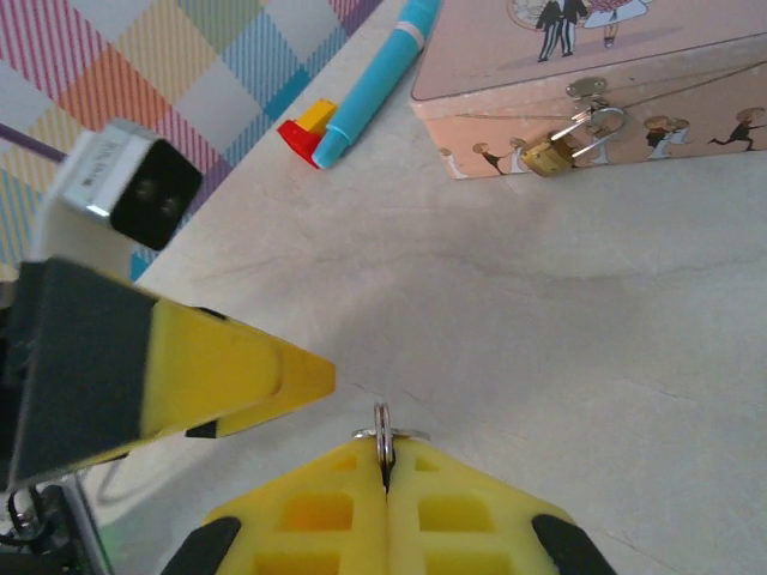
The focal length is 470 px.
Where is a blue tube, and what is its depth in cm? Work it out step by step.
Pixel: (396, 56)
Edge pixels: (364, 73), (391, 90)
Size in pixels = √((391 - 364)² + (90 - 73)²) = 32 px
Real size ≈ 3.3 cm
Distance = focal length × real size / size in pixels = 470 × 3.3 / 32 = 48.5 cm
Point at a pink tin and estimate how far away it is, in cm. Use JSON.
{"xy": [680, 65], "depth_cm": 25.8}
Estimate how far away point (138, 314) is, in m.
0.122
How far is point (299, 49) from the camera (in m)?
0.652
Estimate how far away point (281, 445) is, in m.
0.349
